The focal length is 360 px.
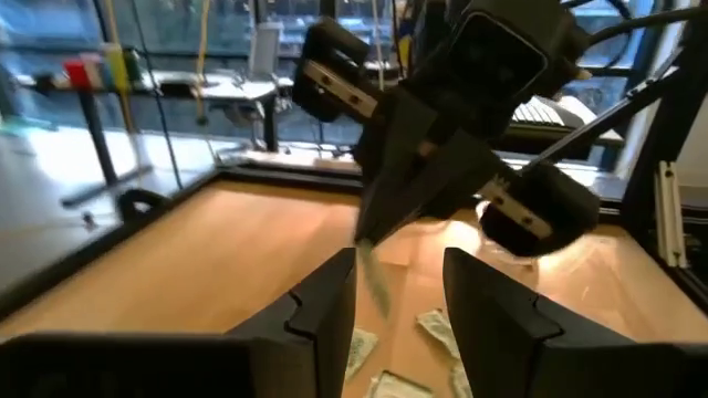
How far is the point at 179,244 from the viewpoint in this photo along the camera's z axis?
492mm

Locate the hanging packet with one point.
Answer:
(372,275)

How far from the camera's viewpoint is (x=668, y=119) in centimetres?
47.9

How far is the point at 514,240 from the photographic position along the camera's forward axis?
219 mm

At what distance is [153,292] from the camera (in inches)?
15.81

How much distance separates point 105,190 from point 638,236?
329.3cm

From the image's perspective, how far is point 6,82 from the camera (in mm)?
3545

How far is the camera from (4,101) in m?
3.626

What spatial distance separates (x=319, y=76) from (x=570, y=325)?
0.187m

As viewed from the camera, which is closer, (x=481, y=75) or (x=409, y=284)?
(x=481, y=75)

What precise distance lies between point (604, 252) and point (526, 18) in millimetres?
464

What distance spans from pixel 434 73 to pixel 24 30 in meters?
4.520

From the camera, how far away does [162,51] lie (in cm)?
302.5

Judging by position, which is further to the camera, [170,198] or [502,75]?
[170,198]

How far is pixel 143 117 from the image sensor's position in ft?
10.869

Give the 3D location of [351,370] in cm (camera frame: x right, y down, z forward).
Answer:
(-0.5, 14.8, 31.2)

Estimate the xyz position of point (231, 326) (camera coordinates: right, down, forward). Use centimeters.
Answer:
(-12.6, 12.5, 35.8)

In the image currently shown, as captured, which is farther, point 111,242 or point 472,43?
point 111,242
